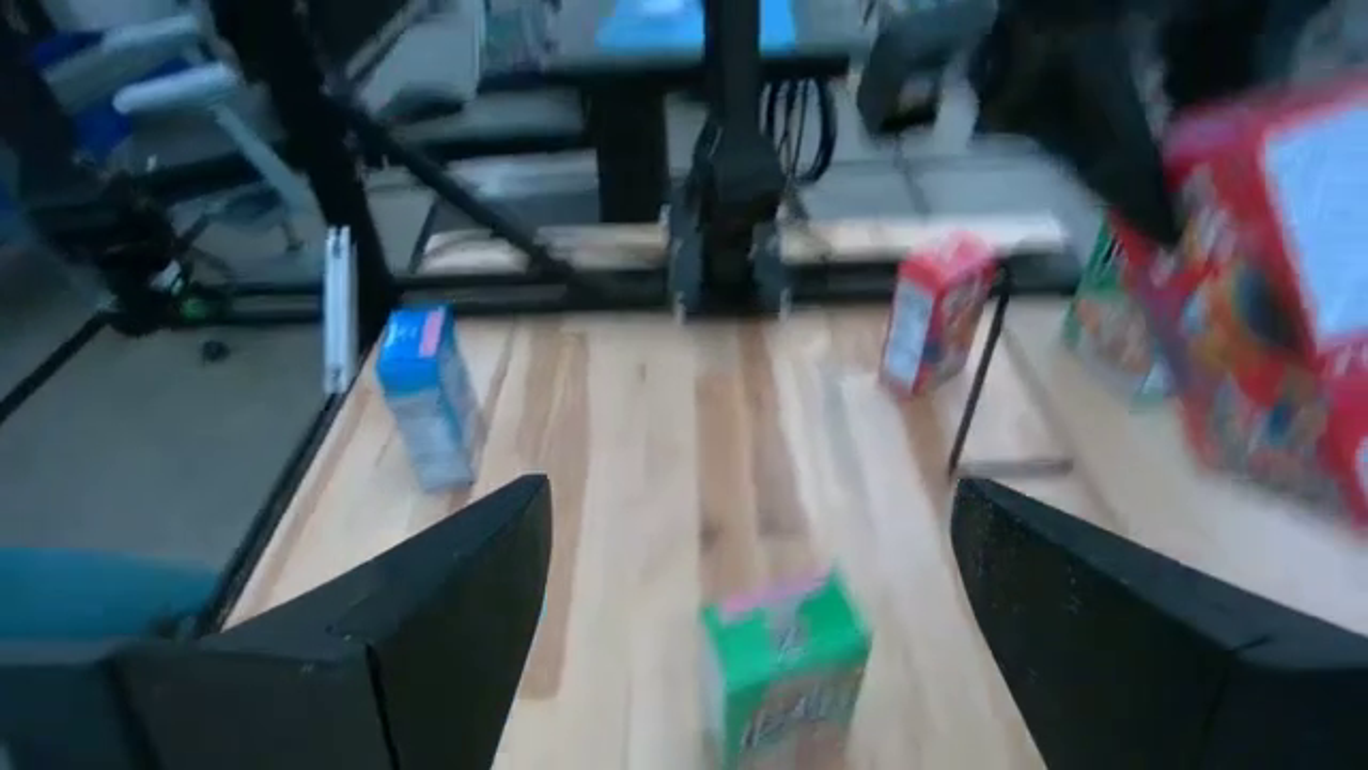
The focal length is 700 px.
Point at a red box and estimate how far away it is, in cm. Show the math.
Pixel: (937, 315)
Edges: (922, 392), (954, 231)
Apparent size = √((954 − 922)² + (392 − 231)²) = 164 px
Actual size ≈ 14.0 cm
Depth = focal length × actual size ÷ apparent size = 700 × 14.0 ÷ 164 = 59.8 cm
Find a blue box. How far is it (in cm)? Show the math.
Pixel: (428, 394)
Edges: (404, 306), (452, 489)
Apparent size = √((452 − 404)² + (489 − 306)²) = 189 px
Actual size ≈ 14.5 cm
Depth = focal length × actual size ÷ apparent size = 700 × 14.5 ÷ 189 = 53.7 cm
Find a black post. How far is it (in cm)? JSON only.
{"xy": [723, 174], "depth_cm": 61.5}
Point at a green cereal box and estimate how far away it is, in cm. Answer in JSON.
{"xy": [789, 657], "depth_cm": 30.7}
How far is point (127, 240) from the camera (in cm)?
67.4
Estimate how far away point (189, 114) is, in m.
1.703
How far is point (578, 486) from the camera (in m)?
0.550
